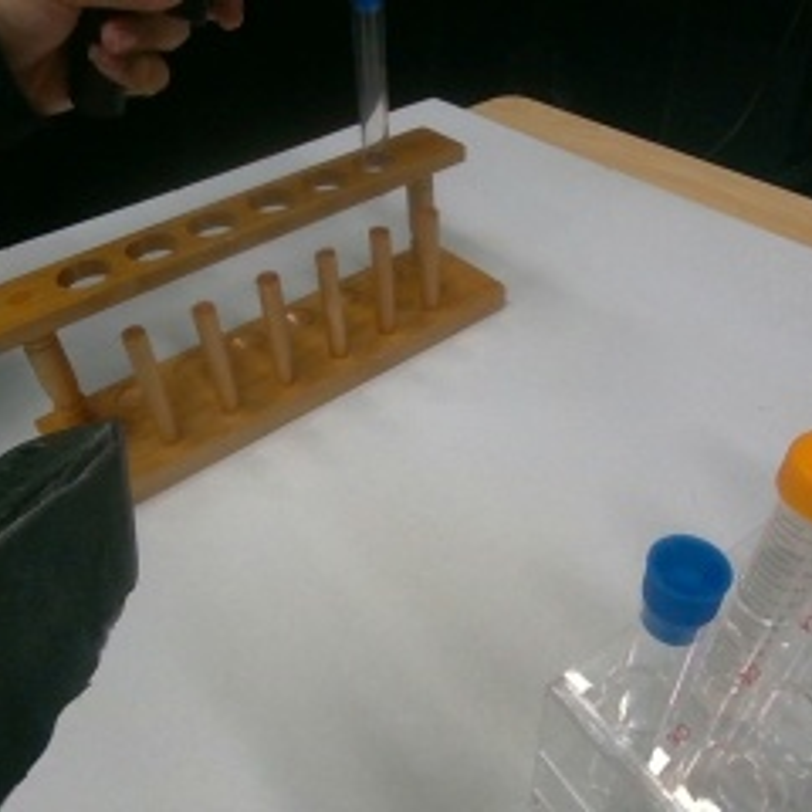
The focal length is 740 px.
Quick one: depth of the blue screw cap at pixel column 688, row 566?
14.6 centimeters
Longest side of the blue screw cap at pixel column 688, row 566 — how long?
2.1 centimeters
